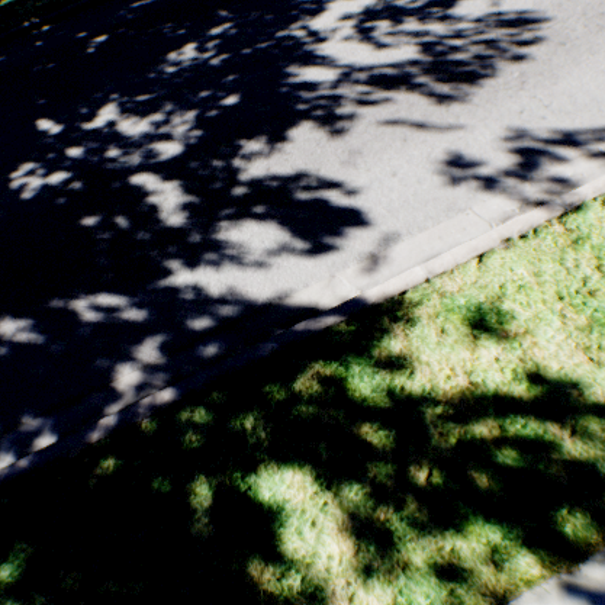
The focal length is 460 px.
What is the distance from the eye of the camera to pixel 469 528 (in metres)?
2.78

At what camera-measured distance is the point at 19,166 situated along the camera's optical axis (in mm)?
5736

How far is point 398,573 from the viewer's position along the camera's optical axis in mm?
2679

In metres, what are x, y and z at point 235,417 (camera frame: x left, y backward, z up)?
(0.49, -3.30, -0.82)

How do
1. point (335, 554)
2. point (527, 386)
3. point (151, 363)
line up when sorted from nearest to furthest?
point (335, 554), point (527, 386), point (151, 363)

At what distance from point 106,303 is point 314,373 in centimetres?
213

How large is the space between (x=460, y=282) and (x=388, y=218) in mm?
990

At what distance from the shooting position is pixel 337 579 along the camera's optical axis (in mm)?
2684

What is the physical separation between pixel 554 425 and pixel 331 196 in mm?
2719

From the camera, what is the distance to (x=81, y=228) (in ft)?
15.9

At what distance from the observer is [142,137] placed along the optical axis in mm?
5716

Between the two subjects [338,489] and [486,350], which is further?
[486,350]

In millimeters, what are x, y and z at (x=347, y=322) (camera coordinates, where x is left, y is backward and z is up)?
(-327, -3657, -156)

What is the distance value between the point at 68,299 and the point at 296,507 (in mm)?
2922

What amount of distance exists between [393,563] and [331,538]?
36 centimetres

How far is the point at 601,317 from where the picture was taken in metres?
3.46

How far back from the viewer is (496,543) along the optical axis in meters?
2.73

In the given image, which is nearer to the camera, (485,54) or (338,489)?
(338,489)

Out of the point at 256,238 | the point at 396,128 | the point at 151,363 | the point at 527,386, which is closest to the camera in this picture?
the point at 527,386

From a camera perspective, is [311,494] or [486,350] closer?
[311,494]

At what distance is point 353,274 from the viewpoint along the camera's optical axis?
13.3ft

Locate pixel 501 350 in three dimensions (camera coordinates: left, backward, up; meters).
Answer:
(-1.35, -3.39, -0.33)

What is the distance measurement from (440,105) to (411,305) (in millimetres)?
2775
